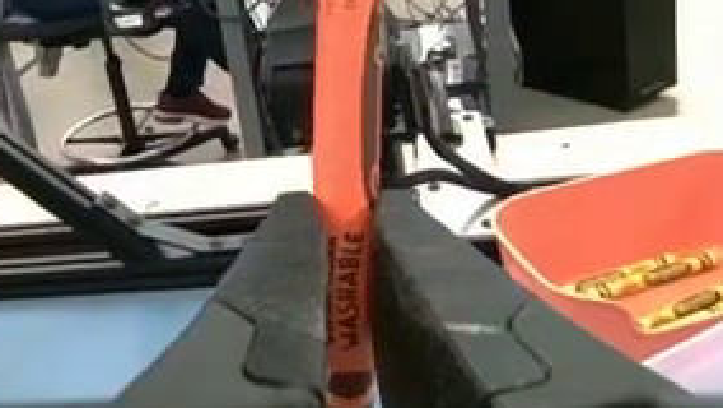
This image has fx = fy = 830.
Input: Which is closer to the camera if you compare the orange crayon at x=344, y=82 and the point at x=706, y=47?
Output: the orange crayon at x=344, y=82
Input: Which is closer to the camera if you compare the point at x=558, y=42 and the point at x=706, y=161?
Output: the point at x=706, y=161
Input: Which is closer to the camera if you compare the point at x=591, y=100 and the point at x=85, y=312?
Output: the point at x=85, y=312
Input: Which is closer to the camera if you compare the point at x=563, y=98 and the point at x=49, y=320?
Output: the point at x=49, y=320
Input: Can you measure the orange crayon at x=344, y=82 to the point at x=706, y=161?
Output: about 0.42 m
